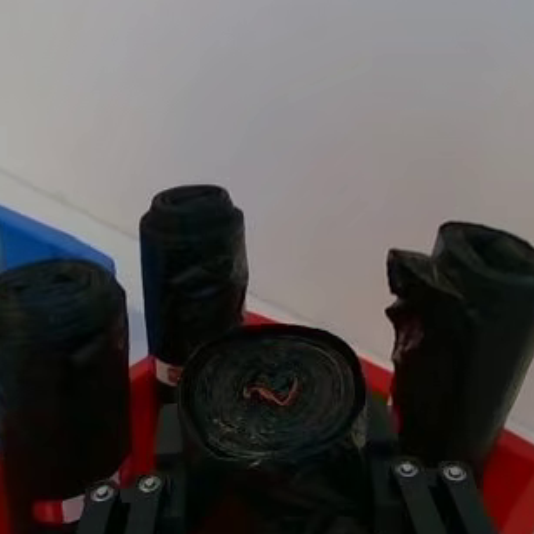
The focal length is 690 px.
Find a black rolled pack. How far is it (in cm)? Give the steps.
Pixel: (272, 437)
Edge pixels: (187, 454), (362, 439)
Apparent span = √((362 − 187)² + (454 − 439)²) = 176 px
Real span ≈ 3.6 cm
Distance from the camera = focal length × real span / apparent span = 690 × 3.6 / 176 = 14.1 cm
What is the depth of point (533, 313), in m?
0.22
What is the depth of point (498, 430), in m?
0.24
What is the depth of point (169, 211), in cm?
26.2
